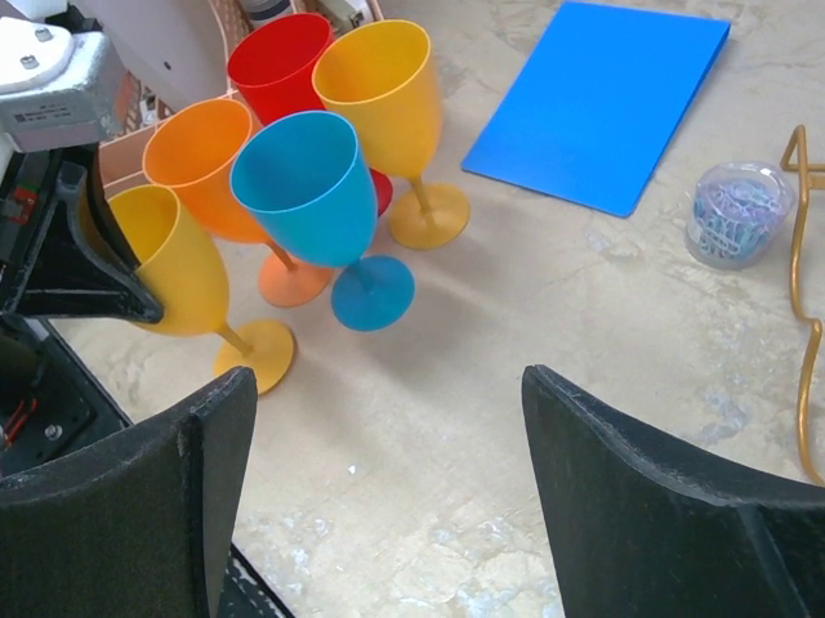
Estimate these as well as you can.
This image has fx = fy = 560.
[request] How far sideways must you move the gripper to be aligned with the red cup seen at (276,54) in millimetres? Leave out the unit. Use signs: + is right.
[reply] -92
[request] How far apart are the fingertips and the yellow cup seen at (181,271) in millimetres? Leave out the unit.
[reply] 238
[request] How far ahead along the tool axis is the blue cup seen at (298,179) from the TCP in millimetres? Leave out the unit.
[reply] 237
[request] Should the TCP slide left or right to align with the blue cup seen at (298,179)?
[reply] left
